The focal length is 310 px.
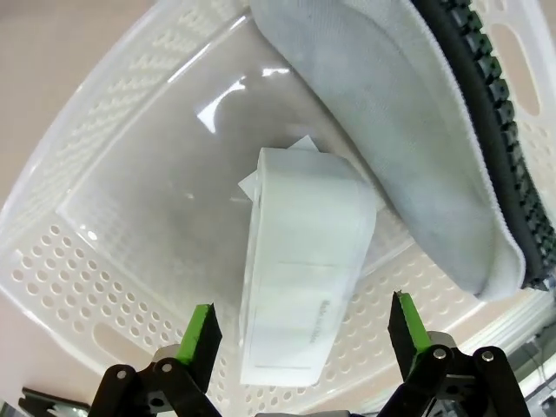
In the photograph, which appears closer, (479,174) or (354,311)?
(479,174)

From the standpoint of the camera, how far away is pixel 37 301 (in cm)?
13.6

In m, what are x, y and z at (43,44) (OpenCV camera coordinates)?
(-0.146, -0.109, 0.126)

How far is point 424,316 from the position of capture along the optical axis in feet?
0.56

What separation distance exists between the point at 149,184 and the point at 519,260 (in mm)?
198

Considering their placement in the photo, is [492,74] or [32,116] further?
[32,116]

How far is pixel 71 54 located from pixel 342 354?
0.25 meters

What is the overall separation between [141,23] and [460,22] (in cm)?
9.4

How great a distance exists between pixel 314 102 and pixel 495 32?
0.458 feet

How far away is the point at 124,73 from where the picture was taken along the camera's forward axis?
98 mm

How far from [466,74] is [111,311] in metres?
0.22

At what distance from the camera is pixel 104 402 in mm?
74

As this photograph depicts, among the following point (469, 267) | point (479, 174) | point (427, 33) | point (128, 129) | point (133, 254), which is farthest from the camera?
point (133, 254)

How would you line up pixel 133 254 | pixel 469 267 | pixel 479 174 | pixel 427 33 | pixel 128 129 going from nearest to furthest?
pixel 427 33 → pixel 479 174 → pixel 469 267 → pixel 128 129 → pixel 133 254

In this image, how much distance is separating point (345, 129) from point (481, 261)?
97mm

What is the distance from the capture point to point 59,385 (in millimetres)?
275

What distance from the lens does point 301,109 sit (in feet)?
0.56

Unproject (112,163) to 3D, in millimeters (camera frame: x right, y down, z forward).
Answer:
(-105, -37, 170)

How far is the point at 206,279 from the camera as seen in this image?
0.22m

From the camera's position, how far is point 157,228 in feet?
0.64

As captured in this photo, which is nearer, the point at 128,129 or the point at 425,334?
the point at 425,334

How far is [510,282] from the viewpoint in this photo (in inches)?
4.63

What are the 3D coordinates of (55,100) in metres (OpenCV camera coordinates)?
(-0.140, -0.076, 0.145)
